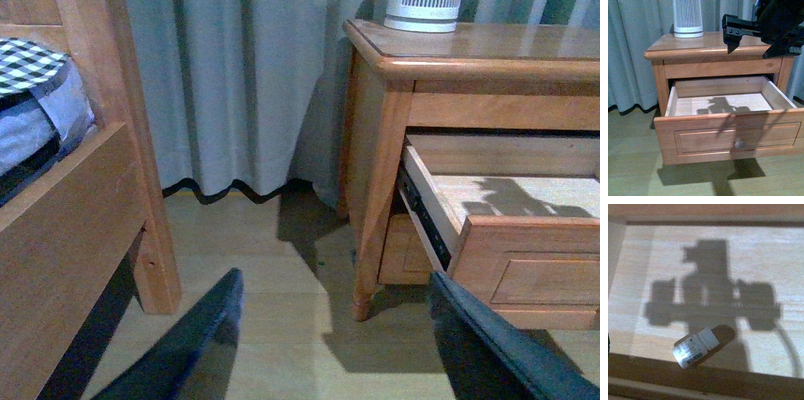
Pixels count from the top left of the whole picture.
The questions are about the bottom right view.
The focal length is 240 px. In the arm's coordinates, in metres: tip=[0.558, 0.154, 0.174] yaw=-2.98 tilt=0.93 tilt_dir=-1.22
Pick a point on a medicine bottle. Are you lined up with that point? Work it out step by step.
Medicine bottle: pixel (696, 347)
Where the gripper would land if it went straight down: (733, 367)
Gap right in the picture ≈ -0.042 m
Gap up in the picture ≈ 0.022 m
Picture right, in the arm's axes = (cos(yaw), sin(yaw)) = (cos(-2.98), sin(-2.98)) = (-0.987, -0.161)
Picture up, in the arm's axes = (-sin(yaw), cos(yaw)) = (0.161, -0.987)
Move = gap right · picture right + gap up · picture up = -0.042 · (-0.987, -0.161) + 0.022 · (0.161, -0.987) = (0.045, -0.015) m
New position = tip + move = (0.558, 0.154) + (0.045, -0.015) = (0.603, 0.139) m
Length of the move = √(0.045² + (-0.015)²) = 0.047 m
Lined up (within 0.02 m)? 0.047 ≥ 0.02, so no
